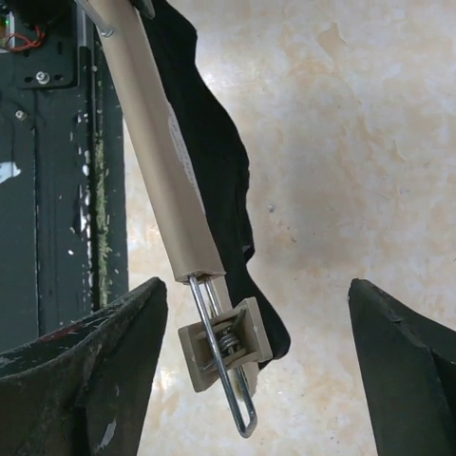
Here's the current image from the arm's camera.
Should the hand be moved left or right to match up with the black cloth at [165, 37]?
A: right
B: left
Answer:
B
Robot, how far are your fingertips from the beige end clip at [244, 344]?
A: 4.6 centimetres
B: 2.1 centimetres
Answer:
B
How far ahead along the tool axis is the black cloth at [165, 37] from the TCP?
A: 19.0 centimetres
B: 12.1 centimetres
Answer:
B
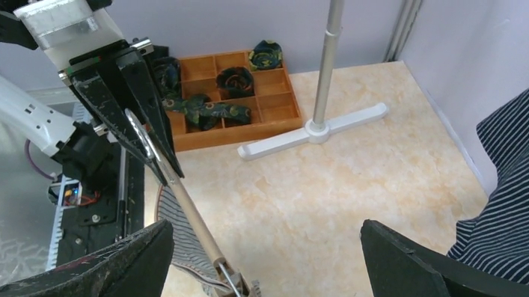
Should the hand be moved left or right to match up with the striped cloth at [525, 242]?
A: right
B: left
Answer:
A
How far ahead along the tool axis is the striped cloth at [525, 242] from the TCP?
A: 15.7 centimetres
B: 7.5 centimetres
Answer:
B
